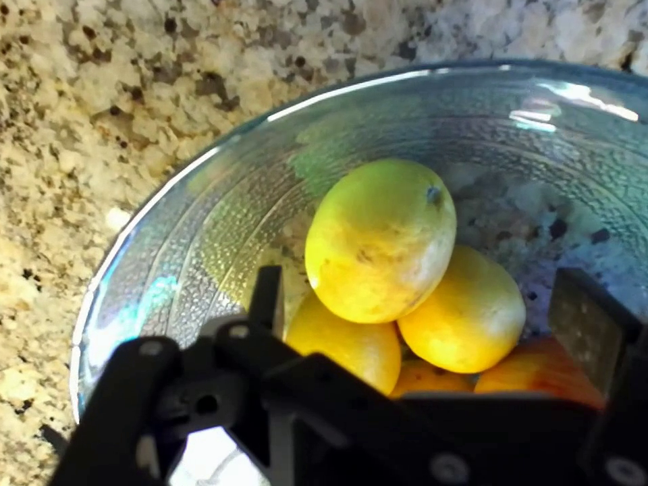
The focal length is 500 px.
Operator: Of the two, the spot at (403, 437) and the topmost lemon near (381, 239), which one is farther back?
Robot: The topmost lemon near (381, 239).
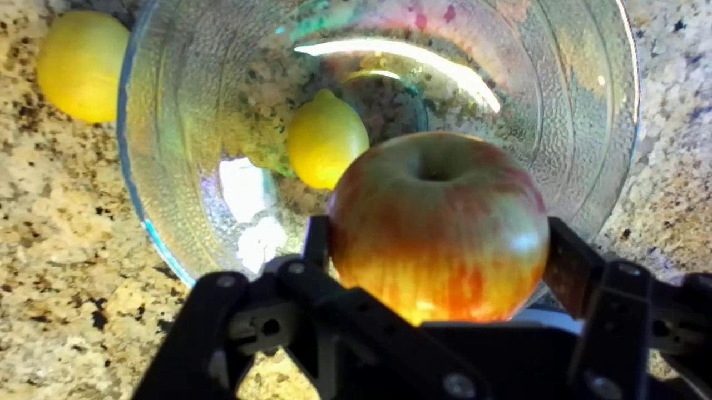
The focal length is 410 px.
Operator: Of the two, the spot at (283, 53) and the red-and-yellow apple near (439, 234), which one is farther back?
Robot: The spot at (283, 53).
